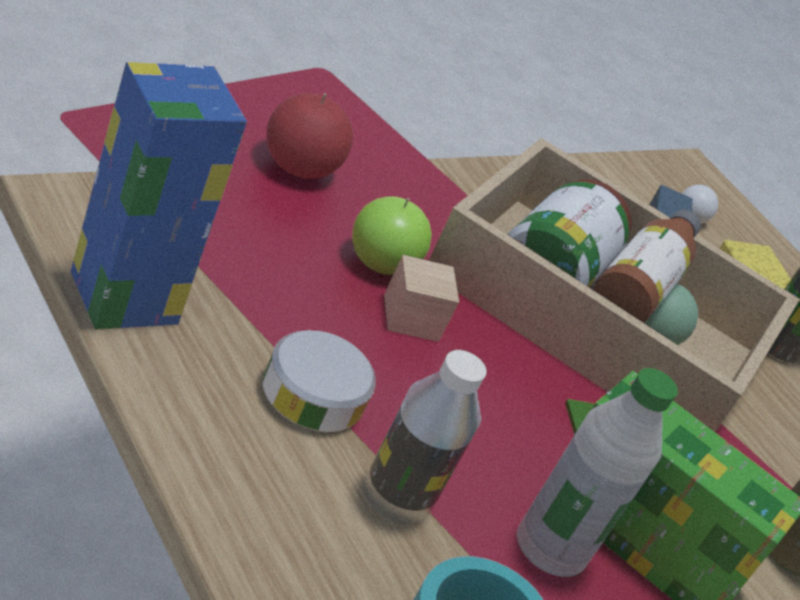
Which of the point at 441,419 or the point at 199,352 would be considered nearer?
the point at 441,419

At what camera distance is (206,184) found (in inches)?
39.13

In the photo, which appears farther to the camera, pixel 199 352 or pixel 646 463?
pixel 199 352

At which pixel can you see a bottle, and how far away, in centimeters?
(597, 477), 96.4 centimeters

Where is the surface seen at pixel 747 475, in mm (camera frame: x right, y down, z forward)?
(263, 133, 1024)

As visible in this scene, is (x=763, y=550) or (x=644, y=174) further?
(x=644, y=174)

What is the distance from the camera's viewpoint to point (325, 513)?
99.2 centimetres

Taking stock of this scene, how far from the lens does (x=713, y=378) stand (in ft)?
3.814

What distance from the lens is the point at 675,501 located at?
101.6 centimetres

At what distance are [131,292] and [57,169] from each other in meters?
1.266

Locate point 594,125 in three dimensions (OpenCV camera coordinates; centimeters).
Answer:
(43.4, -38.9, 302.5)

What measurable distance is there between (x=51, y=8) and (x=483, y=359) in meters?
1.704

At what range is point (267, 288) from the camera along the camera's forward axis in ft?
3.812

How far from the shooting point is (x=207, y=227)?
1.025 m

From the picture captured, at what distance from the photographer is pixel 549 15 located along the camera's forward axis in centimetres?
338.7

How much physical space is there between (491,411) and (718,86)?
97.41 inches

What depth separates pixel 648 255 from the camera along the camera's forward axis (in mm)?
1210

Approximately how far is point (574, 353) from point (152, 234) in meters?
0.414

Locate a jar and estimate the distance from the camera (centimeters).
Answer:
(578,229), 123.3 centimeters
